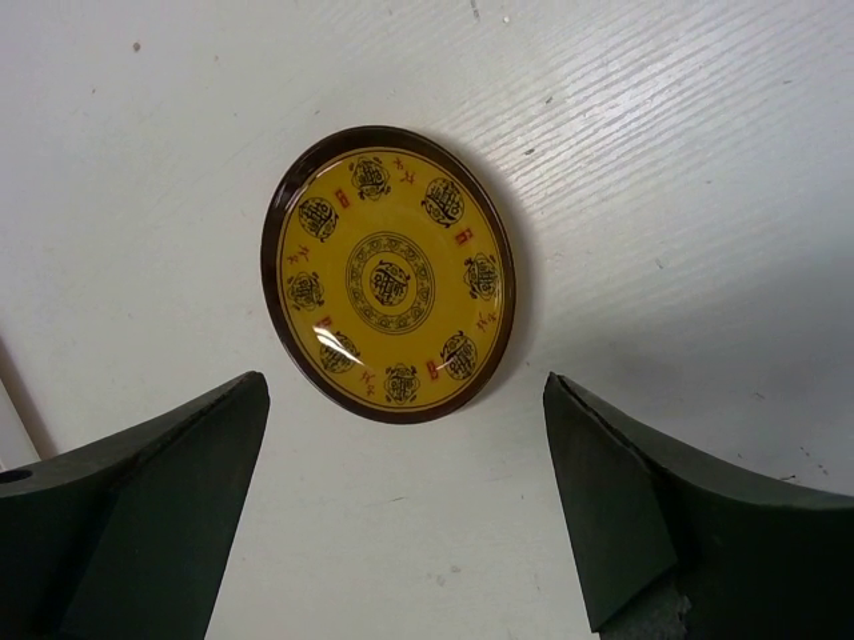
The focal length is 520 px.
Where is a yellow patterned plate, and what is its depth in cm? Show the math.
Position in the image: (390, 280)
Endpoints: (388, 128), (388, 422)
Apparent span = 422 - 128 = 294 px
Real span: about 14.8 cm
Distance from the camera = focal length * real span / apparent span = 520 * 14.8 / 294 = 26.2 cm
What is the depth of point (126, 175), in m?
0.359
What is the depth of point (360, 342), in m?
0.293
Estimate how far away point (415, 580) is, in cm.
32.3
